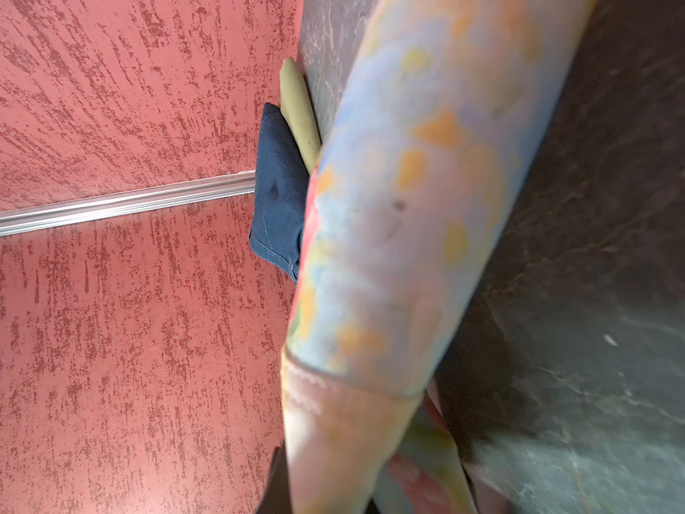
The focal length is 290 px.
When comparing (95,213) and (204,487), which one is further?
(95,213)

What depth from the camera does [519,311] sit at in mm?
143

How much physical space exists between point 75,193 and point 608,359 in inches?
29.94

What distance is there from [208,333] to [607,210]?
0.623m

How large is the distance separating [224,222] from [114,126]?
0.893ft

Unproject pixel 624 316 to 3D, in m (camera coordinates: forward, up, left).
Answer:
(0.107, -0.018, -0.092)

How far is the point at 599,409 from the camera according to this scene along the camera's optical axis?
12.0 centimetres

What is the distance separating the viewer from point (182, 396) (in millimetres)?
540

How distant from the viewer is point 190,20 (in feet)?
1.035

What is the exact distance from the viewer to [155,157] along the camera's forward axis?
1.649ft

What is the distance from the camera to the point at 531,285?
135mm

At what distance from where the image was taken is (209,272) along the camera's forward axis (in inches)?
23.92

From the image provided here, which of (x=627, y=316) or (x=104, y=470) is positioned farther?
(x=104, y=470)

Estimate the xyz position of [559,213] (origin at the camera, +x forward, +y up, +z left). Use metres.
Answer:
(0.118, 0.016, -0.081)

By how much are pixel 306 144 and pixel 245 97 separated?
0.187 m

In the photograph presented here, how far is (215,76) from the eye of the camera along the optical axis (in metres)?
0.395

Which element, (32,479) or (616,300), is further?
(32,479)
